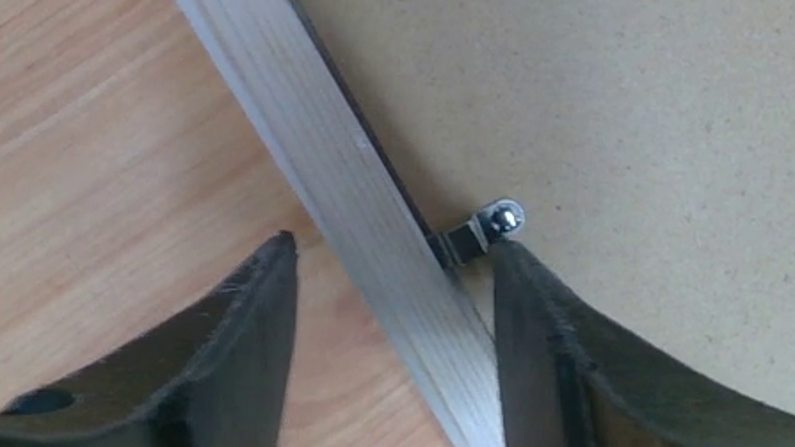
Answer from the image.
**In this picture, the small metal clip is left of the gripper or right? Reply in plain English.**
Relative to my fingers, the small metal clip is on my right.

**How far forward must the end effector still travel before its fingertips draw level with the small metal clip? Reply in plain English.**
The remaining forward travel before the fingers are even with the small metal clip is 1 cm.

